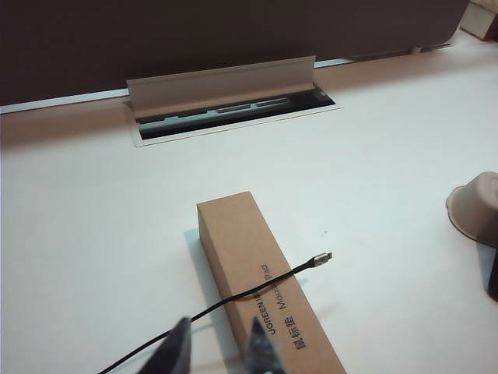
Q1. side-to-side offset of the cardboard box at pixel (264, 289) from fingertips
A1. right 15 millimeters

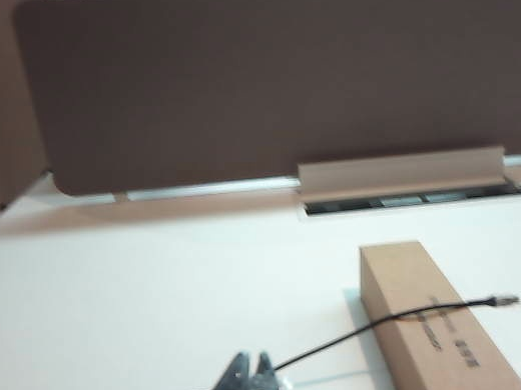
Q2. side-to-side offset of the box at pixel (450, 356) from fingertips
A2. right 119 millimeters

